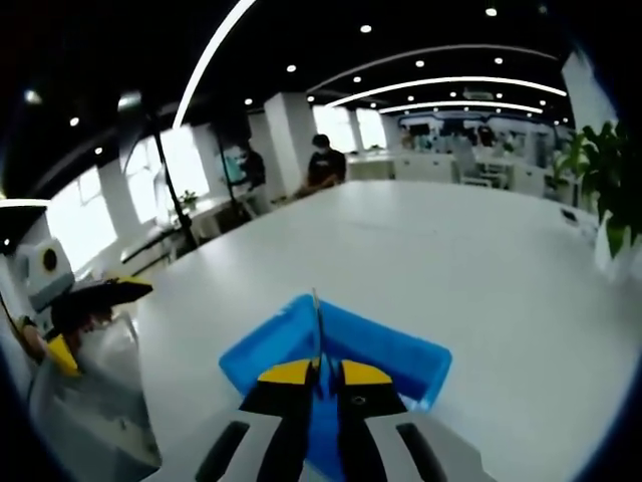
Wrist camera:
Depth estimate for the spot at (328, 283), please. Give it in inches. Roughly 13.5 in
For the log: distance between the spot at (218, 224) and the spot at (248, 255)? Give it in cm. Roughly 230.6 cm
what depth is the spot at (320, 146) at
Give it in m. Roughly 2.141 m
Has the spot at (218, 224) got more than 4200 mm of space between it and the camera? No
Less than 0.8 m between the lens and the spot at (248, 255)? Yes
